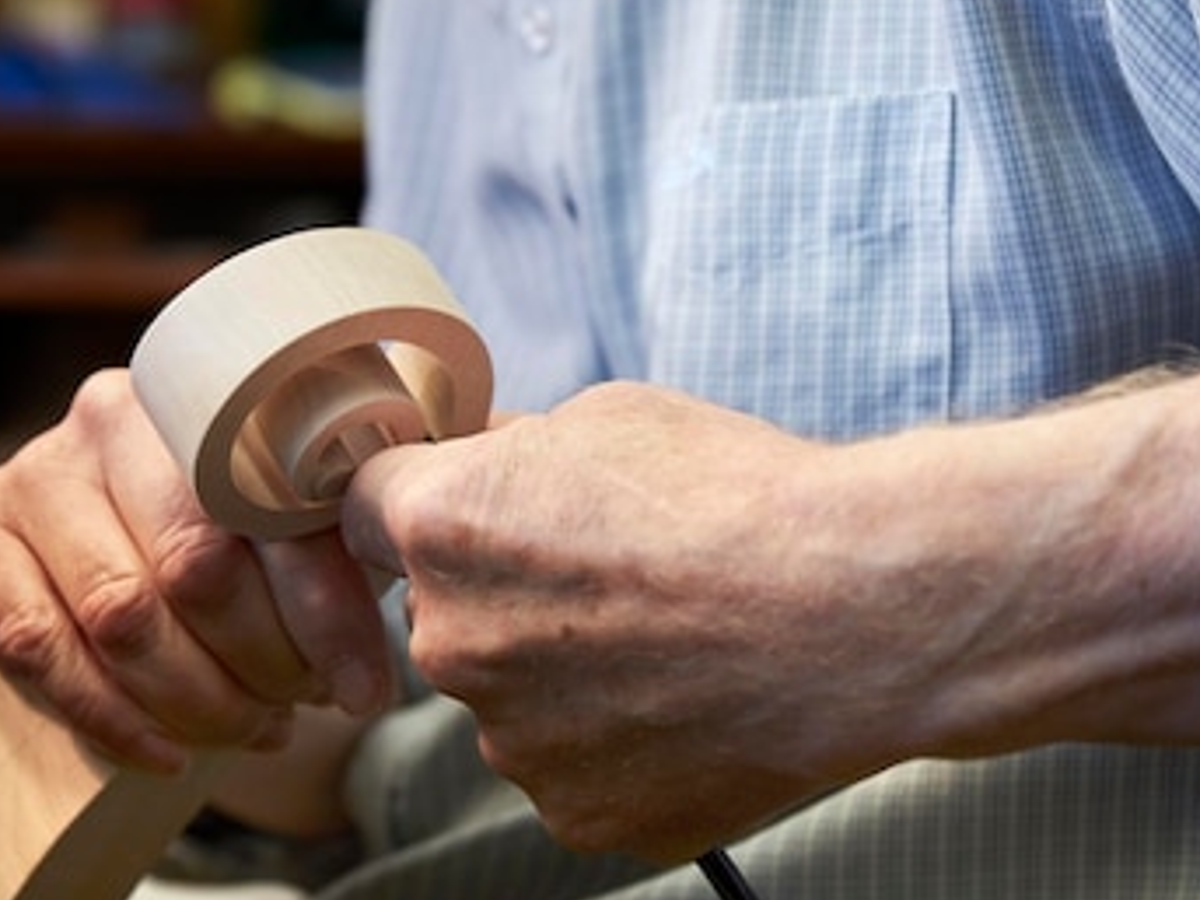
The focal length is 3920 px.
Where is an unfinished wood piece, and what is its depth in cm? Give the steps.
Position in the image: (306, 372)
Endpoints: (162, 435), (460, 309)
Apparent span = sqrt((460 - 162)^2 + (435 - 309)^2) = 324 px
Actual span: about 7.3 cm
Depth = focal length * actual span / apparent span = 3920 * 7.3 / 324 = 88.3 cm
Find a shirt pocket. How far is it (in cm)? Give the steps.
Position in the image: (806, 260)
Endpoints: (788, 428), (827, 99)
Apparent span = sqrt((827 - 788)^2 + (428 - 99)^2) = 331 px
Actual span: about 8.4 cm
Depth = focal length * actual span / apparent span = 3920 * 8.4 / 331 = 99.5 cm
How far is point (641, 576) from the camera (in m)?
0.838
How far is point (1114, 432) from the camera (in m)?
0.813
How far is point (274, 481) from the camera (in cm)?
90.7
